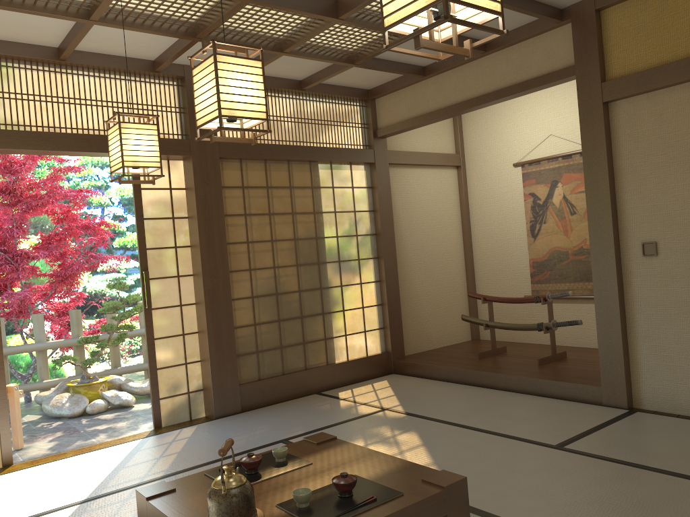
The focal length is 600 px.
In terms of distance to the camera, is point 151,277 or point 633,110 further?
point 151,277

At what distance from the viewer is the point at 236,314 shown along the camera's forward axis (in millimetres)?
5300

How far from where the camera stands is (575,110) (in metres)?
6.00

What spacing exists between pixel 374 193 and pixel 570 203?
2.00m

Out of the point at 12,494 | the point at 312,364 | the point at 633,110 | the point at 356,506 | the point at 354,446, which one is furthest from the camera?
the point at 312,364

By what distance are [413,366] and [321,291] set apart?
1223 millimetres

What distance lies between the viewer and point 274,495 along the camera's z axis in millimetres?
2408

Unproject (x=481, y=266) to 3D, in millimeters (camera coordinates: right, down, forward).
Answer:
(1616, 92, 7075)

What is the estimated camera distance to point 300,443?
306 cm

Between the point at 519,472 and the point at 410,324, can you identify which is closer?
the point at 519,472

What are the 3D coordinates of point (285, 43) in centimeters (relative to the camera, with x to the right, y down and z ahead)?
(-46, -166, 460)

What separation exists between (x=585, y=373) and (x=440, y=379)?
1.37 metres

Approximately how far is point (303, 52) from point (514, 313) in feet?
12.3

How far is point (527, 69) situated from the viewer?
4.85 meters

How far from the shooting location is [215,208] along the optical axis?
512 centimetres

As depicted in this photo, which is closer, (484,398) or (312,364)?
(484,398)

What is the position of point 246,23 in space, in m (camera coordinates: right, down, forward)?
(-0.71, -1.68, 4.27)

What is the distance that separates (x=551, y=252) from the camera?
631 centimetres

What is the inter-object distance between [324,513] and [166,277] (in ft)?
10.8

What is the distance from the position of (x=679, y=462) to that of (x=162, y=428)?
3715 millimetres

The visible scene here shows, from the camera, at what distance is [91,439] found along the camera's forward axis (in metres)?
5.13

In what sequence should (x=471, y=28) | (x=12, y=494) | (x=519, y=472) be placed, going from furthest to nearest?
(x=12, y=494) > (x=519, y=472) > (x=471, y=28)

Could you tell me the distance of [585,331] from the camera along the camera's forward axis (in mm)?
6089
